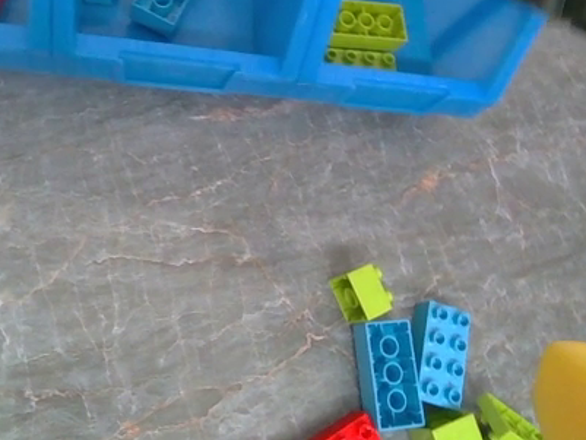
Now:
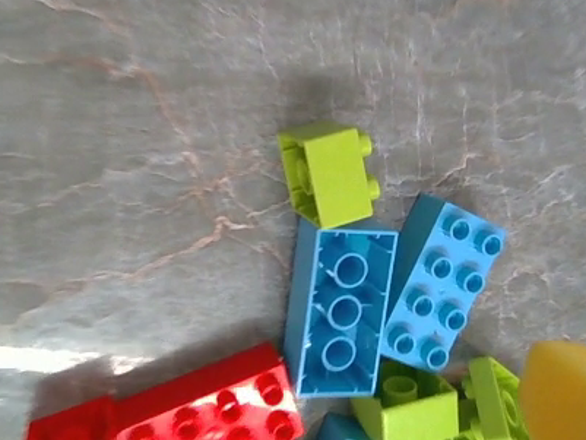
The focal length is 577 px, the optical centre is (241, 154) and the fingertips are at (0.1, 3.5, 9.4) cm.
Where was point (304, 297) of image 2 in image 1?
[368, 368]
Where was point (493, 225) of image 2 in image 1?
[461, 310]
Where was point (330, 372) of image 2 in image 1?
[395, 413]
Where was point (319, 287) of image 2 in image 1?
[374, 359]
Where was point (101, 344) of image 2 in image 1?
[256, 424]
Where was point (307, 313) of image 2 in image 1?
[372, 377]
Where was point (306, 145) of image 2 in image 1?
[349, 276]
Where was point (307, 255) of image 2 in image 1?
[363, 344]
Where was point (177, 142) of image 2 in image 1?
[277, 293]
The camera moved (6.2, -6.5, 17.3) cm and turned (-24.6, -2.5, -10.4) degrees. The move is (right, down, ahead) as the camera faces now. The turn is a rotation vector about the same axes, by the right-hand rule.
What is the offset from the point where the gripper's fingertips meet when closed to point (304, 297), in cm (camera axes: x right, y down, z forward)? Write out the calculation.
In image 1: (368, 368)
Lens distortion: small
Without the rotation = (368, 368) rotated by (24.6, 2.5, 10.4) degrees = (369, 133)
Disparity in y = 133 - 297 = -164 px
Pixels from centre = 133 - 154 = -21 px
Depth = (focal length × move down - pixels from centre × move ahead) / disparity = (577 × (-6.5) - (-21) × 17.3) / (-164) = (-3750.5 - (-363.3)) / (-164) = -3387.2 / (-164) = 20.7 cm
Right of the camera = (x - centre x) × depth / focal length = (304 - 241) × 20.7 / 577 = 2.3 cm
Down from the camera = (y - centre y) × depth / focal length = (297 - 154) × 20.7 / 577 = 5.1 cm
From the fingertips = (right, down, depth) - fingertips = (2.3, 5.1, 20.7) - (0.1, 3.5, 9.4) = (2.2, 1.6, 11.3) cm
Between the fingers? no
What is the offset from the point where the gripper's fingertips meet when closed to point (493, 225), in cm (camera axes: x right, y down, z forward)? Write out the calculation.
In image 1: (461, 310)
Lens distortion: small
Without the rotation = (461, 310) rotated by (24.6, 2.5, 10.4) degrees = (473, 98)
Disparity in y = 98 - 225 = -127 px
Pixels from centre = 98 - 154 = -56 px
Depth = (focal length × move down - pixels from centre × move ahead) / disparity = (577 × (-6.5) - (-56) × 17.3) / (-127) = (-3750.5 - (-968.8)) / (-127) = -2781.7 / (-127) = 21.9 cm
Right of the camera = (x - centre x) × depth / focal length = (493 - 241) × 21.9 / 577 = 9.6 cm
Down from the camera = (y - centre y) × depth / focal length = (225 - 154) × 21.9 / 577 = 2.7 cm
From the fingertips = (right, down, depth) - fingertips = (9.6, 2.7, 21.9) - (0.1, 3.5, 9.4) = (9.5, -0.8, 12.5) cm
Between the fingers? no
